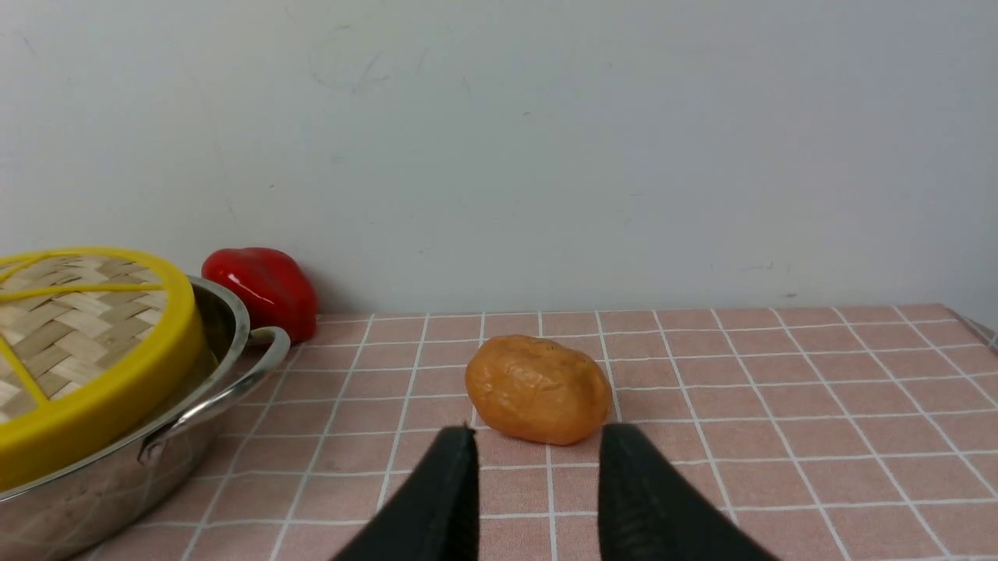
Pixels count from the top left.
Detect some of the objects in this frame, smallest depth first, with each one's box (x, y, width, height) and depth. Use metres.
1. metal bowl: [0, 277, 290, 284]; 0.336 m
2. yellow woven basket: [0, 248, 214, 244]; 0.386 m
3. red bell pepper: [201, 247, 117, 96]; 0.547 m

